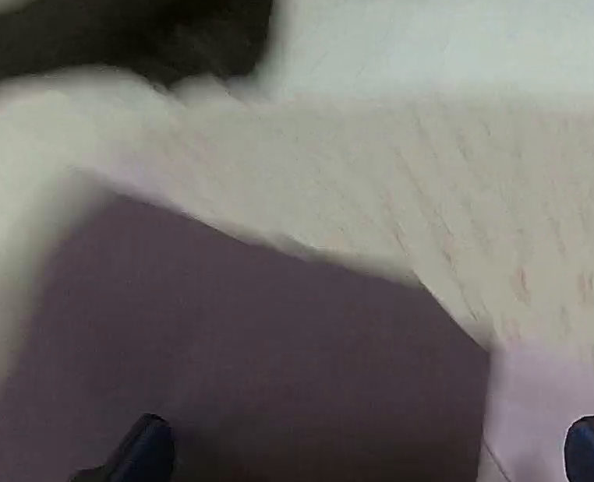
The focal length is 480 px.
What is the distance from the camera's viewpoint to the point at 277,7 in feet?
2.16

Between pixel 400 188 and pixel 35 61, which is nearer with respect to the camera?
pixel 400 188

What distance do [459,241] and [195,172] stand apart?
0.966 ft

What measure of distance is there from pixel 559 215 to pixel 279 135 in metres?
0.32

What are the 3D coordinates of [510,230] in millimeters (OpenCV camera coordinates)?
(167, -11, 353)

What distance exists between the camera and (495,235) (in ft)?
1.16

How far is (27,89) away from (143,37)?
17.8 centimetres

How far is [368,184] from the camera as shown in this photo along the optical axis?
0.44m

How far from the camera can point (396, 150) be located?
18.54 inches

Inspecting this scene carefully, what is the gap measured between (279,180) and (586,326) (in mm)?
313

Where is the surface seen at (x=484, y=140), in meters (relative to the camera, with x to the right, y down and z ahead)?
(0.183, -0.103, 0.446)

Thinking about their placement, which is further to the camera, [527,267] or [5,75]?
[5,75]

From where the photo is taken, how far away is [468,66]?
539 mm

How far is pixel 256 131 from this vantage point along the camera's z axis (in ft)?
1.83

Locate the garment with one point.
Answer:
(252, 402)

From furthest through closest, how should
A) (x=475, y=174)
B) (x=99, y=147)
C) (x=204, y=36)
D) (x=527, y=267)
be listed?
(x=204, y=36)
(x=99, y=147)
(x=475, y=174)
(x=527, y=267)

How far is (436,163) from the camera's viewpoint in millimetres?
441

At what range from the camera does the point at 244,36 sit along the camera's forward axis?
635 millimetres
